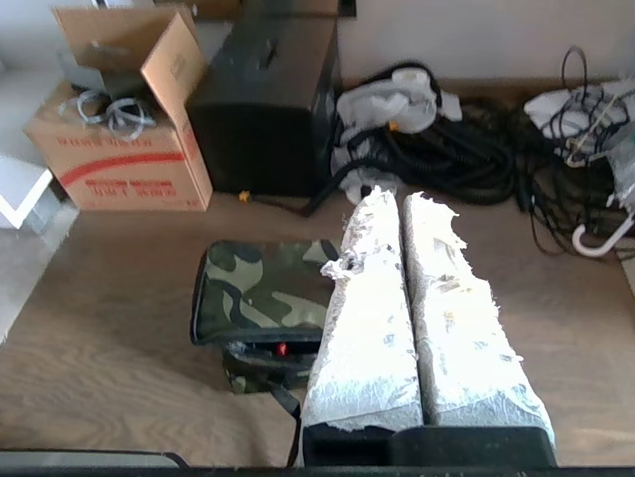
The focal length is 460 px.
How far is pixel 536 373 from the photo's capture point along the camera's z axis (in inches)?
29.76

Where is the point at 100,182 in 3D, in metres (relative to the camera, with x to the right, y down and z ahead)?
(-0.473, -0.123, 1.050)

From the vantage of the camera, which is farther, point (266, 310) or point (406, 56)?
point (406, 56)

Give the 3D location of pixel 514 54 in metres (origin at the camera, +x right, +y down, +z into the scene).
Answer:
(0.524, -0.489, 1.172)

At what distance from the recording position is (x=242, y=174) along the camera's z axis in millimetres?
1062

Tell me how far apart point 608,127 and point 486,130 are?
28.5 centimetres

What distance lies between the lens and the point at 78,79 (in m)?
0.97

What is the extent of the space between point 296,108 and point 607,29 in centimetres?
84.5

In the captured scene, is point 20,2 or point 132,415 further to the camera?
point 20,2

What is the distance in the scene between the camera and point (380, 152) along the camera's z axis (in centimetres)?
110.3

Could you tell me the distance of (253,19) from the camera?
114.2cm

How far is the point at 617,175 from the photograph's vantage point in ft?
2.59

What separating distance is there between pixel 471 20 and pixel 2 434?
50.91 inches

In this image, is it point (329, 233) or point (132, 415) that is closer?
point (132, 415)

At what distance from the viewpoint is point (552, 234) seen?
946 mm

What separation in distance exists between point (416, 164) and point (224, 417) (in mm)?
669

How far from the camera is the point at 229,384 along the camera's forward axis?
2.672 ft

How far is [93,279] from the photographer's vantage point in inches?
39.35

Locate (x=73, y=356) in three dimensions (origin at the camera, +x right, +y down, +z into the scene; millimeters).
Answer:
(-447, 218, 885)

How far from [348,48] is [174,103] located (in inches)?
20.55

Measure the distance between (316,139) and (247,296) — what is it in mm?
395
